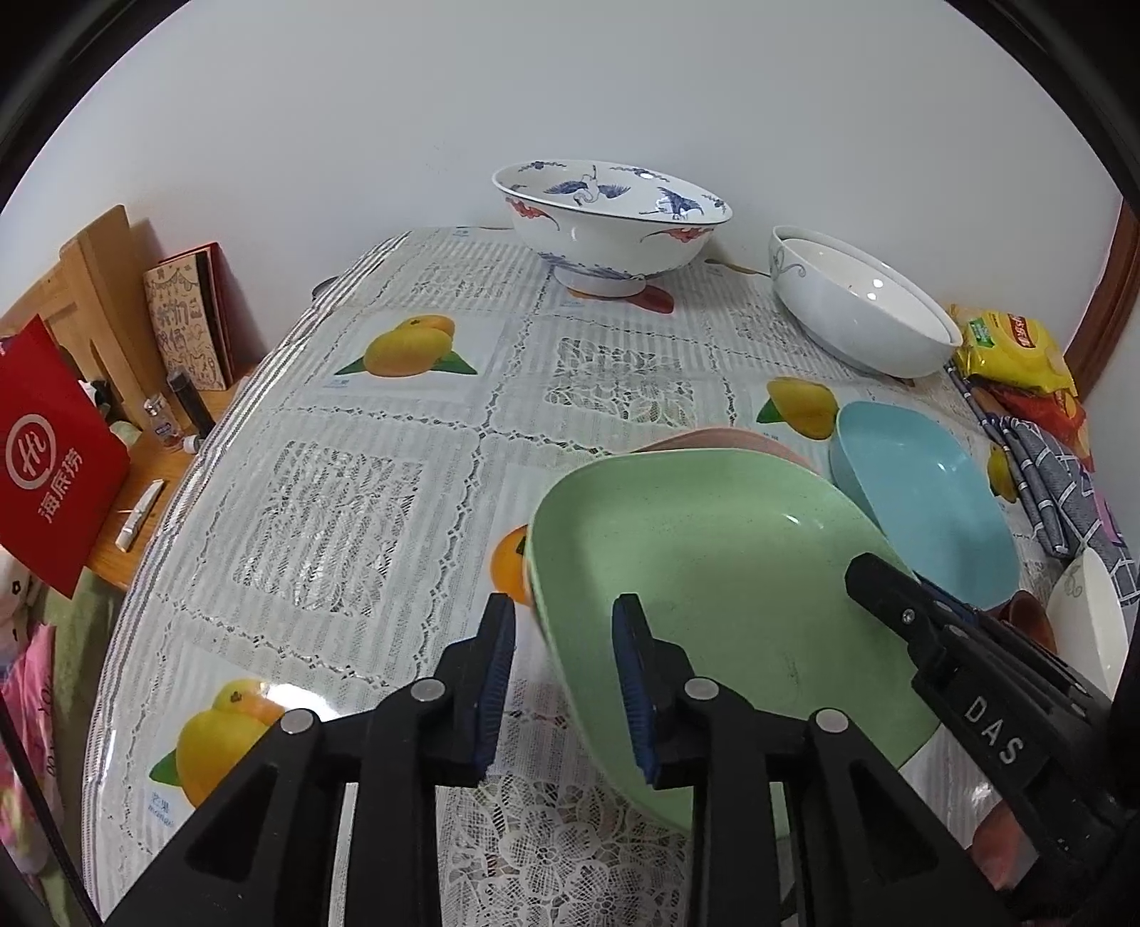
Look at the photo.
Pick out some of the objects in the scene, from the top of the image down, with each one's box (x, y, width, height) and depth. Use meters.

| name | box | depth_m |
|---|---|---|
| white bowl | [492, 160, 240, 137] | 0.225 |
| white bowl | [769, 225, 193, 153] | 0.231 |

